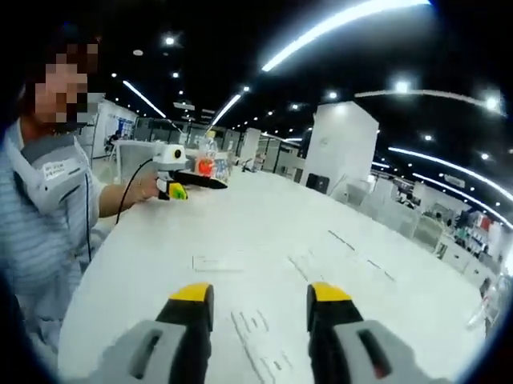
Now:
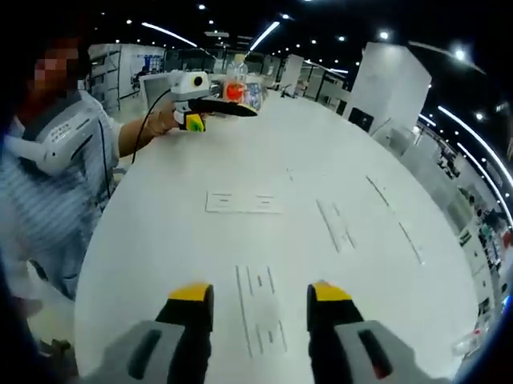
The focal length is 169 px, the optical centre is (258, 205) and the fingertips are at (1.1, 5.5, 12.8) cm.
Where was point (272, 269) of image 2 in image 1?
[263, 312]
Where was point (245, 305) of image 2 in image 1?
[247, 343]
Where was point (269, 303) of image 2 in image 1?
[267, 339]
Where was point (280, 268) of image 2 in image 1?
[270, 310]
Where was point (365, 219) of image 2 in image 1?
[335, 263]
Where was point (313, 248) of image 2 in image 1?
[294, 292]
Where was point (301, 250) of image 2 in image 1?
[284, 295]
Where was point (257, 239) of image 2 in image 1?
[244, 291]
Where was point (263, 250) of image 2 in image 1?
[251, 299]
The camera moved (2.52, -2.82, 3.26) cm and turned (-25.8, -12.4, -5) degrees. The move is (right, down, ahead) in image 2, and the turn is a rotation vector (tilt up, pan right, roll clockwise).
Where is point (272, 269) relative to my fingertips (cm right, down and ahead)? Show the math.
Match in image 1: (263, 312)
Lens distortion: too large to triangulate
Estimated depth ≈ 18.1 cm
Right of the camera ≈ 1.7 cm
Down from the camera ≈ 7.2 cm
Offset = (right, down, depth) − fingertips = (1.7, 7.2, 18.1) − (1.1, 5.5, 12.8) = (0.6, 1.7, 5.3) cm
Is that point where the fingertips would close? no
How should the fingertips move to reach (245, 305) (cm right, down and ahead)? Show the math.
Match in image 1: (247, 343)
Lens distortion: too large to triangulate
Estimated depth ≈ 14.6 cm
Right of the camera ≈ -1.2 cm
Down from the camera ≈ 9.9 cm
Offset = (right, down, depth) − fingertips = (-1.2, 9.9, 14.6) − (1.1, 5.5, 12.8) = (-2.3, 4.4, 1.8) cm
Is that point where the fingertips would close? no
